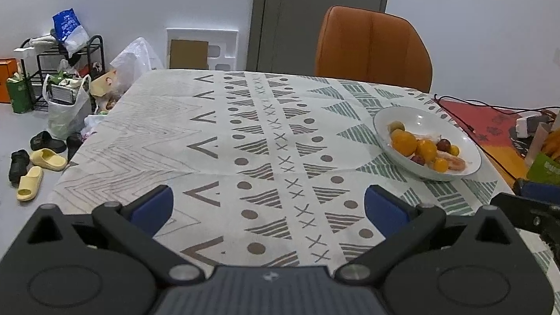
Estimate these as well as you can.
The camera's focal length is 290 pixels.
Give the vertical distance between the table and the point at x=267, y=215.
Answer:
0 mm.
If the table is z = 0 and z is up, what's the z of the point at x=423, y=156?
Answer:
20 mm.
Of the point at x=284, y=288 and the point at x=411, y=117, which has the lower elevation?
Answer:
The point at x=411, y=117.
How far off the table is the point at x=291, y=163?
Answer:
0 mm.
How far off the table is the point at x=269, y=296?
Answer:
191 mm.
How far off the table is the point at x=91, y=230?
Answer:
171 mm.
